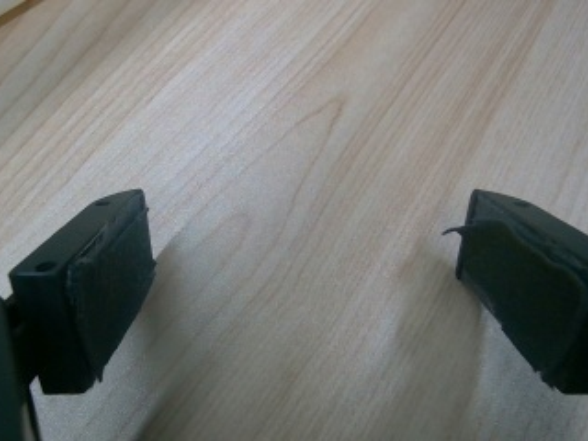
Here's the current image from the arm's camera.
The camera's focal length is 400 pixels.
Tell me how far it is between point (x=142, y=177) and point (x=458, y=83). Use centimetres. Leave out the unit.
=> 10.3
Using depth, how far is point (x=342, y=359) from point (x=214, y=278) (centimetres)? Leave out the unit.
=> 3.7
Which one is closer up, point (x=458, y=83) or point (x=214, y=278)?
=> point (x=214, y=278)
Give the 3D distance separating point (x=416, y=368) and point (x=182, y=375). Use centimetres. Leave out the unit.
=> 5.3
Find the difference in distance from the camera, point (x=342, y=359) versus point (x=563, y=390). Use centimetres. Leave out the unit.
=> 2.5
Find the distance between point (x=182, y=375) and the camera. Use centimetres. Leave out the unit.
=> 9.0
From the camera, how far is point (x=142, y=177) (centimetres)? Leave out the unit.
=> 11.1
